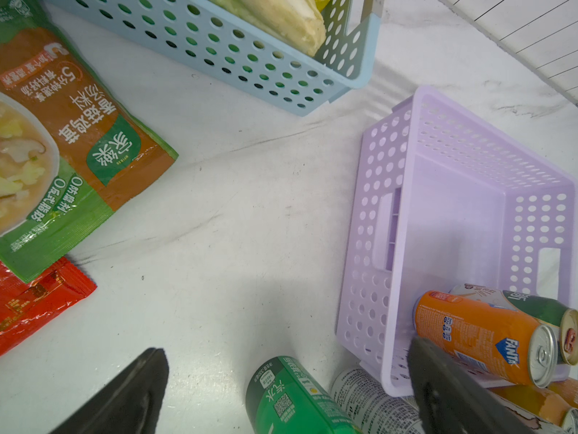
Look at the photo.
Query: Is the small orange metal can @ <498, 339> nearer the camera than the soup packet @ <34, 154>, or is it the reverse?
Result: the soup packet
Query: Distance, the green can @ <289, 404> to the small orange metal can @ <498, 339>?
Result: 8.0 inches
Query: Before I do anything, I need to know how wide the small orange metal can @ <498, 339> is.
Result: 2.4 inches
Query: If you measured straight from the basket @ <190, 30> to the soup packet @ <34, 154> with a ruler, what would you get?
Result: 5.1 inches
